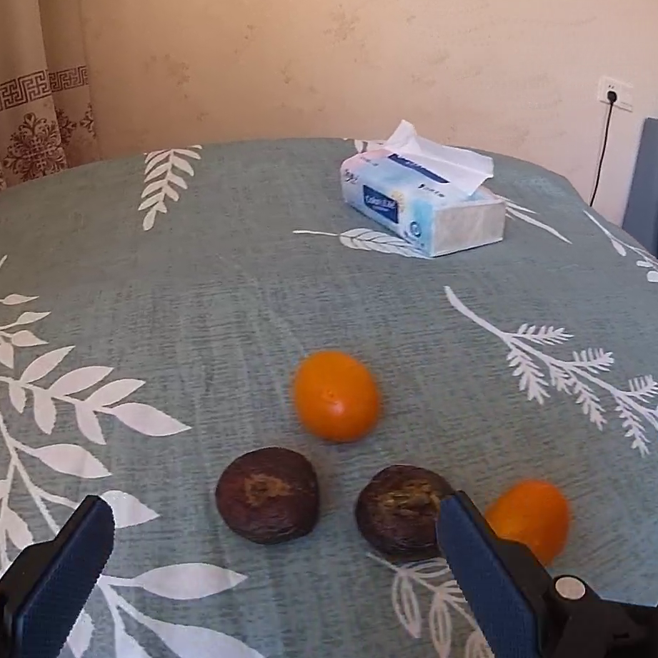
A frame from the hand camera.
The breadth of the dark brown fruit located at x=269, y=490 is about 3.9 centimeters.
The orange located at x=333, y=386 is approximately 3.9 centimeters in width.
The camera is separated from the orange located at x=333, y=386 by 18.8 centimeters.
